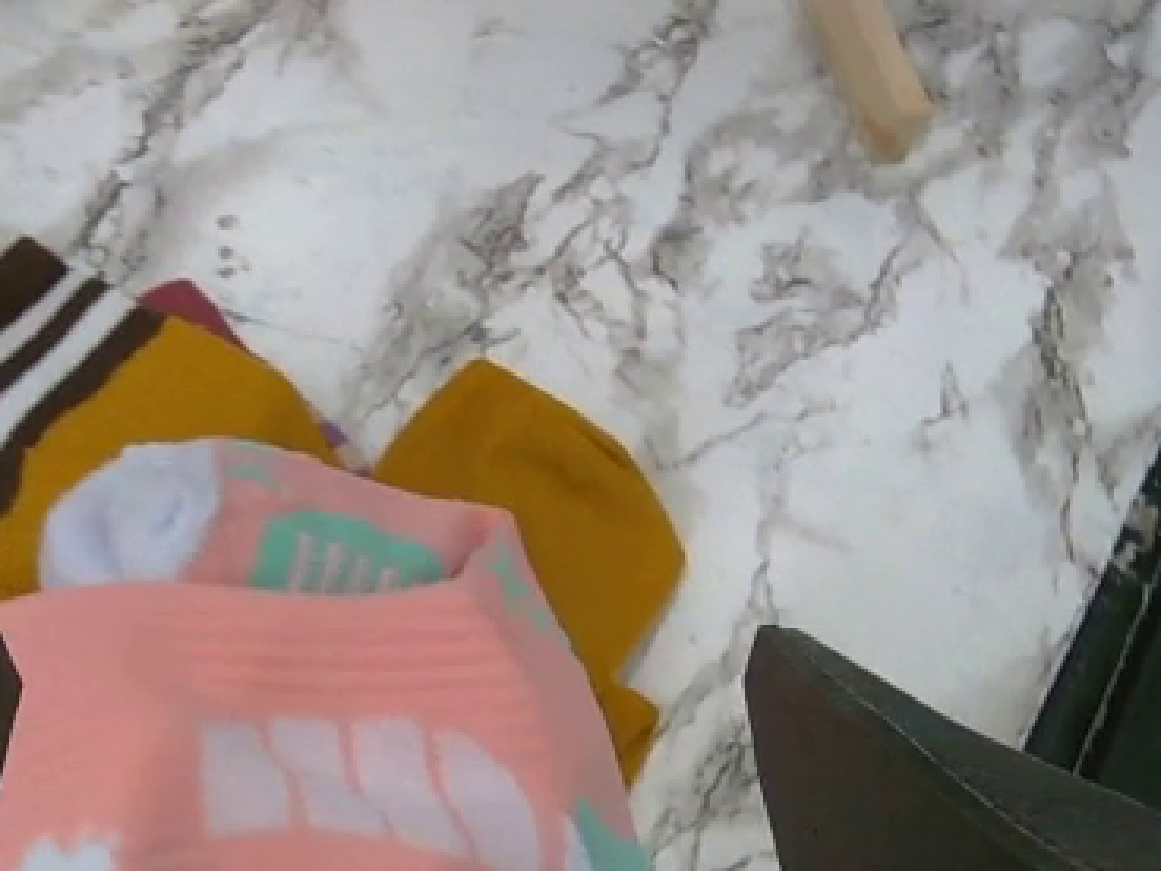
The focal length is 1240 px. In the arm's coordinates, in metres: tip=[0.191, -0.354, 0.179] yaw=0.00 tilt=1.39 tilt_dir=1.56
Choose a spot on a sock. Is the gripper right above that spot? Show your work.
Sock: pixel (493, 440)
Spot straight below the gripper: (366, 813)
Error right in the picture ~ 0.033 m
Error up in the picture ~ 0.122 m
Picture right, in the arm's axes = (cos(yaw), sin(yaw)) = (cos(0.00), sin(0.00)) = (1.000, 0.000)
Picture up, in the arm's axes = (-sin(yaw), cos(yaw)) = (0.000, 1.000)
Move = error right * picture right + error up * picture up = 0.033 * (1.000, 0.000) + 0.122 * (0.000, 1.000) = (0.033, 0.122) m
New position = tip + move = (0.191, -0.354) + (0.033, 0.122) = (0.224, -0.232) m
Distance to move = sqrt(0.033**2 + 0.122**2) = 0.126 m
Lined up (within 0.02 m)? 0.126 >= 0.02, so no
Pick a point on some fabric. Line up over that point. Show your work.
Fabric: pixel (247, 771)
Spot straight below the gripper: (366, 813)
Error right in the picture ~ -0.020 m
Error up in the picture ~ 0.005 m
Picture right, in the arm's axes = (cos(yaw), sin(yaw)) = (cos(0.00), sin(0.00)) = (1.000, 0.000)
Picture up, in the arm's axes = (-sin(yaw), cos(yaw)) = (0.000, 1.000)
Move = error right * picture right + error up * picture up = -0.020 * (1.000, 0.000) + 0.005 * (0.000, 1.000) = (-0.020, 0.005) m
New position = tip + move = (0.191, -0.354) + (-0.020, 0.005) = (0.171, -0.349) m
Distance to move = sqrt((-0.020)**2 + 0.005**2) = 0.021 m
Lined up to begin with (within 0.02 m)? 0.021 >= 0.02, so no
